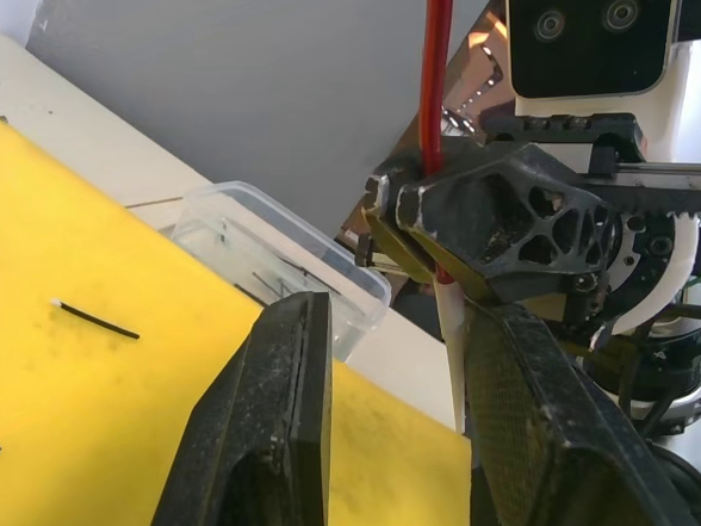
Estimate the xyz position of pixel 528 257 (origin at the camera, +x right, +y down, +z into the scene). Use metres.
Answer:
(0.033, -0.001, 0.088)

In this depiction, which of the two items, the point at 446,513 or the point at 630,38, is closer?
the point at 630,38

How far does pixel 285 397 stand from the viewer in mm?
61

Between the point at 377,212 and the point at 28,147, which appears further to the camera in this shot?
the point at 28,147

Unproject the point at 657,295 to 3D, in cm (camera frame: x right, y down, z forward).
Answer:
(8.0, 0.8, 12.2)

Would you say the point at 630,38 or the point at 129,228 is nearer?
the point at 630,38

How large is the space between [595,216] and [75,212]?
0.36 meters

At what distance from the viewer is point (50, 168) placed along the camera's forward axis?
1.235 feet

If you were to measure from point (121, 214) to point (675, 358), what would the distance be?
396mm

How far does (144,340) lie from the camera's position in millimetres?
277

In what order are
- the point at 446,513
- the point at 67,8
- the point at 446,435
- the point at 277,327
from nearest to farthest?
the point at 277,327 < the point at 446,513 < the point at 446,435 < the point at 67,8

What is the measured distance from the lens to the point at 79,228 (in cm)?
33.3

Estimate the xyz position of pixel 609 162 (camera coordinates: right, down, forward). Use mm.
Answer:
(63, -24, 114)

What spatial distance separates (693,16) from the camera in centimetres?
12.1

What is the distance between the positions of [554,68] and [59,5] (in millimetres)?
801

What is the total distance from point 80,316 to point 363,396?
0.20 meters

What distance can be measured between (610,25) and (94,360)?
0.26 m

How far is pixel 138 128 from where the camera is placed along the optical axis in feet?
2.35

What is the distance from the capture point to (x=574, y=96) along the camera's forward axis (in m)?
0.14

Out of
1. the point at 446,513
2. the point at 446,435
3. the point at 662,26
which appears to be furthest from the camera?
the point at 446,435

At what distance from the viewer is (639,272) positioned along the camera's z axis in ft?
0.40

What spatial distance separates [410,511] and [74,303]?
23.4 centimetres

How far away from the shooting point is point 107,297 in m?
0.29
